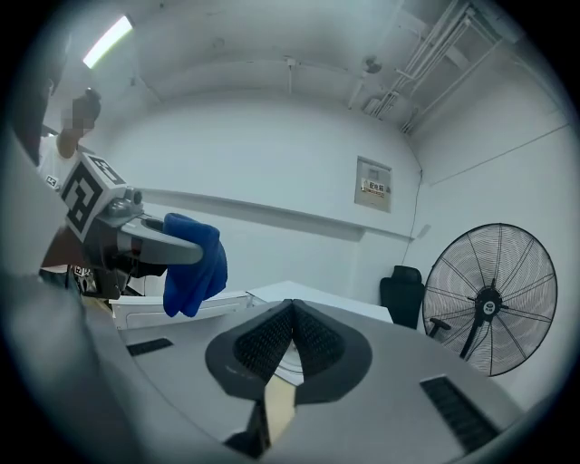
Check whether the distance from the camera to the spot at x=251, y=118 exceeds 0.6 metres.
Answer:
Yes.
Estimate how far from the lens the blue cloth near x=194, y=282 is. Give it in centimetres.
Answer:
It's 14.5 centimetres away.
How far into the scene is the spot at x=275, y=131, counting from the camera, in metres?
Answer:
Maybe 1.238 metres.
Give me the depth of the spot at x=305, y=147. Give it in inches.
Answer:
Around 49.4 inches.
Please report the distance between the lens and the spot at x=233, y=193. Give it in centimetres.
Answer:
Somewhere near 117.7 centimetres.
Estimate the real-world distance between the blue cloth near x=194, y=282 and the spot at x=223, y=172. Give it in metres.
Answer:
They're about 1.339 metres apart.
